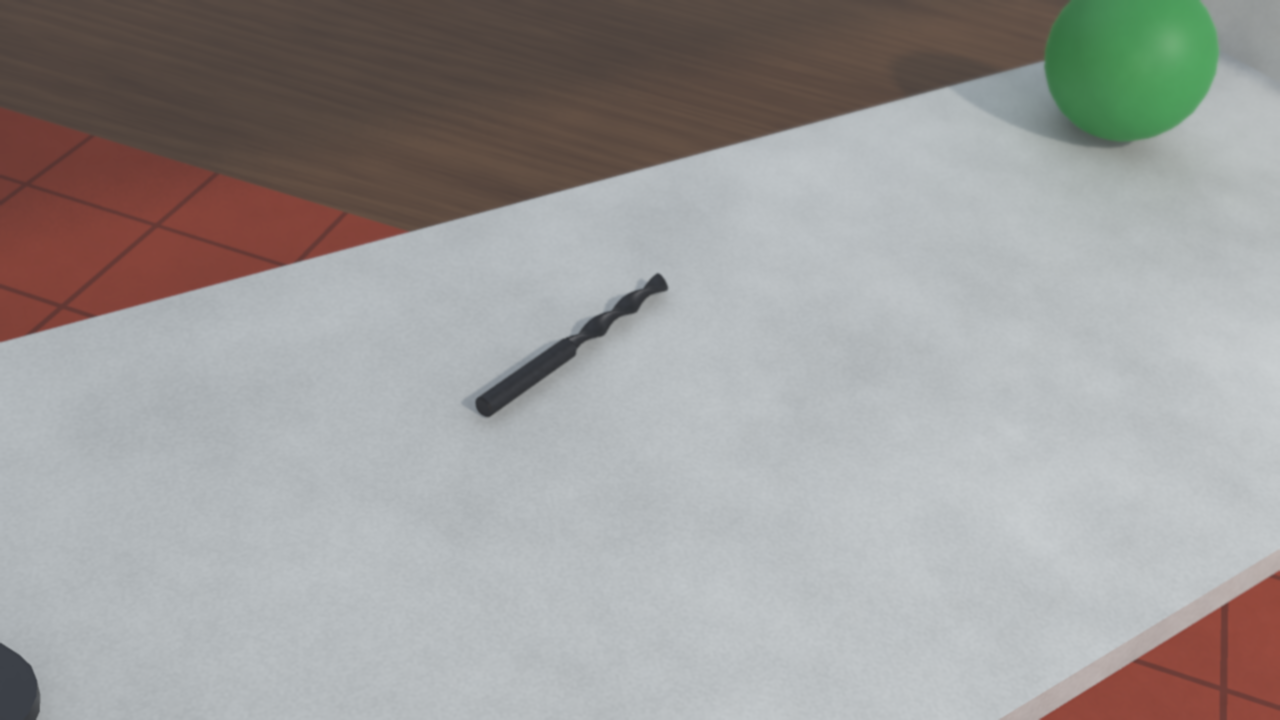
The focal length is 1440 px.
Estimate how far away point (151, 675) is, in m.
0.21
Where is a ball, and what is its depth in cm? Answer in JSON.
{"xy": [1130, 65], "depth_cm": 35.3}
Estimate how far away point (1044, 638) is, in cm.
24.1
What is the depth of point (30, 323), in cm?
28.5
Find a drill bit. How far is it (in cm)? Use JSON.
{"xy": [563, 350], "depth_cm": 27.8}
